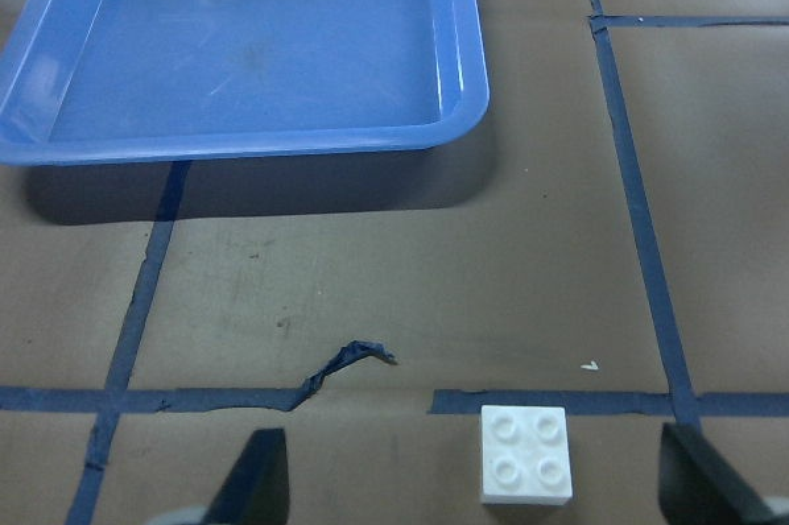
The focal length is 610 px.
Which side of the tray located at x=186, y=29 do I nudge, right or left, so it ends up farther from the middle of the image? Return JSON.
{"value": "right"}
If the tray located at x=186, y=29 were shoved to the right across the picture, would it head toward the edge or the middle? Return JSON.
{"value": "the middle"}
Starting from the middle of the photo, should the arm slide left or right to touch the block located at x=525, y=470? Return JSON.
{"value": "right"}
